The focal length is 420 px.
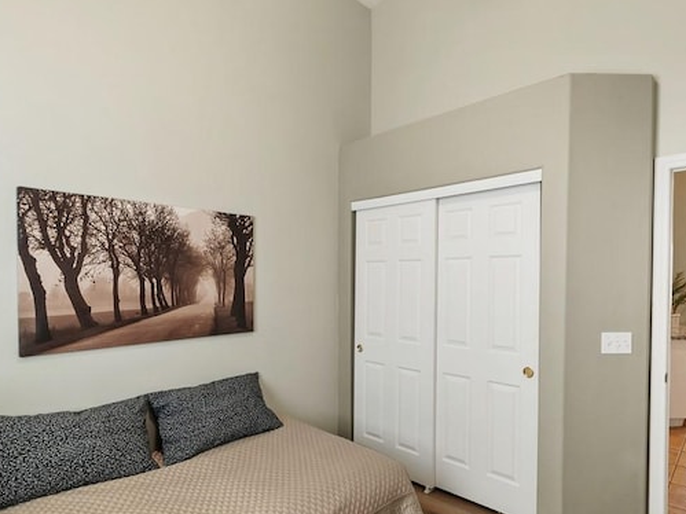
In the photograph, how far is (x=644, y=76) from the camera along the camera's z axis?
82.7 inches

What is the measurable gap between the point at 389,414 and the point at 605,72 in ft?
8.50

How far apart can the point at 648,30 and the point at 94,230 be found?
3.11m

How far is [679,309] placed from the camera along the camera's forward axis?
4.45 metres

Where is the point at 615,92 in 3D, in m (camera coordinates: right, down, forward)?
(1.44, -0.86, 2.11)

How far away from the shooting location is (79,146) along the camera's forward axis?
2.17 m

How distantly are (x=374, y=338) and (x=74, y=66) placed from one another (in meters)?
2.36

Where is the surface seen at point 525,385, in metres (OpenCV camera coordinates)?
(1.04, 0.73, 2.27)

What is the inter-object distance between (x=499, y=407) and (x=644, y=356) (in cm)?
82

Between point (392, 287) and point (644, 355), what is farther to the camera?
point (392, 287)

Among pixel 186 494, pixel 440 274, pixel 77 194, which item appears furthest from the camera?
pixel 440 274

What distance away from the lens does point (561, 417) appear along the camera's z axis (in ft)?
6.85

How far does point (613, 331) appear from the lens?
210 centimetres

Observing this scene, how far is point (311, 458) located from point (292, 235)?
4.95 ft

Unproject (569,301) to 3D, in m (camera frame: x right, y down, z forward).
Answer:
(1.20, 0.24, 2.11)

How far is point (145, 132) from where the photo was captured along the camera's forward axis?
2383 mm

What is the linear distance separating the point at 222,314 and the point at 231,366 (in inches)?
13.6

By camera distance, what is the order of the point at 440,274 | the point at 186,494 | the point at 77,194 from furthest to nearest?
the point at 440,274
the point at 77,194
the point at 186,494

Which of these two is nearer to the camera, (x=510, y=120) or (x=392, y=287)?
(x=510, y=120)

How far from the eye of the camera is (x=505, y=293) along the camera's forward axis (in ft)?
7.82

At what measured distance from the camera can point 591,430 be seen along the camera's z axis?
2.09 meters

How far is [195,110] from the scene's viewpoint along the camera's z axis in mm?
2585

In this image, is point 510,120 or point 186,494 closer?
point 186,494
